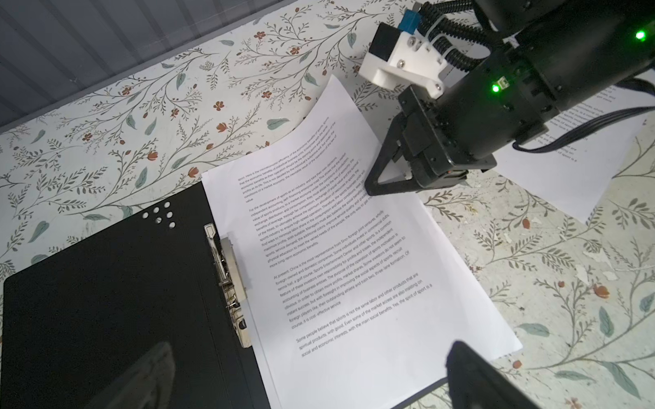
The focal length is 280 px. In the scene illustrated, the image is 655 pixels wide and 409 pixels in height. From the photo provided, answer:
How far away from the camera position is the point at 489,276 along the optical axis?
29.4 centimetres

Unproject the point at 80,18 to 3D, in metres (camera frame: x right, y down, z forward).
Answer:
(-0.384, -0.270, 0.400)

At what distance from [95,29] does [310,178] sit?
43.2 cm

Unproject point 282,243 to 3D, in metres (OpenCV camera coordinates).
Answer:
(-0.053, 0.041, 0.315)

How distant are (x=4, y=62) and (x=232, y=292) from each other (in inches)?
20.08

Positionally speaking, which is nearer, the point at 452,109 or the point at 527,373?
the point at 452,109

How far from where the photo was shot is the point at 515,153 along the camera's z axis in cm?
34.2

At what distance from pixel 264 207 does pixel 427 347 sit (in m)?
0.22

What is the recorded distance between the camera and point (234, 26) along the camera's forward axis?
475 millimetres

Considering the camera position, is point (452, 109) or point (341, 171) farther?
point (341, 171)

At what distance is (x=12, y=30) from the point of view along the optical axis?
0.37 m

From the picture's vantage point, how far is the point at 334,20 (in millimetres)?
457

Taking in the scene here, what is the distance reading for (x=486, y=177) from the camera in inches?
13.13

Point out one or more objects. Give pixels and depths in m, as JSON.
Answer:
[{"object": "metal clip", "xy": [231, 278], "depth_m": 0.295}]

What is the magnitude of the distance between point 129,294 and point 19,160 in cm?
31.3

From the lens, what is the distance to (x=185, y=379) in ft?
0.89

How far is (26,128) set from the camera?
0.42m

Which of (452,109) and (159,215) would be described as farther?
(159,215)
